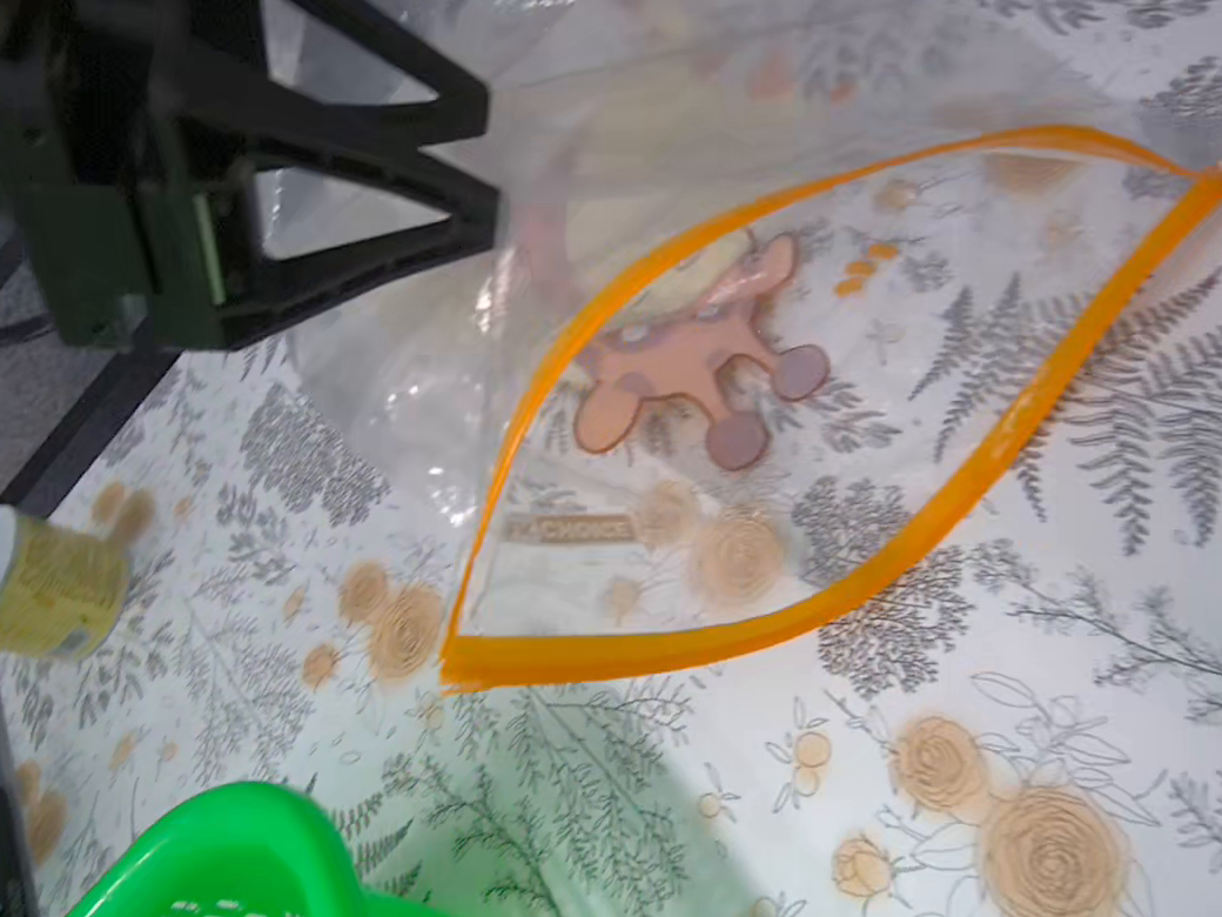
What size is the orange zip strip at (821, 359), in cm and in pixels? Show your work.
True size ≈ 29.9 cm
Edge pixels: (529, 684), (1031, 127)
Apparent size = √((1031 − 529)² + (684 − 127)²) = 750 px
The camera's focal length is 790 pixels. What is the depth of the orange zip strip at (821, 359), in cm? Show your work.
Distance = focal length × true size ÷ apparent size = 790 × 29.9 ÷ 750 = 31.5 cm
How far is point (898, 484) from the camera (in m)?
0.29
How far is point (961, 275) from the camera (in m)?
0.32
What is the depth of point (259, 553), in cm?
43.8
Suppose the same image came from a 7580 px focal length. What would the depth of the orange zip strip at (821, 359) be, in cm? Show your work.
Distance = focal length × true size ÷ apparent size = 7580 × 29.9 ÷ 750 = 302.2 cm
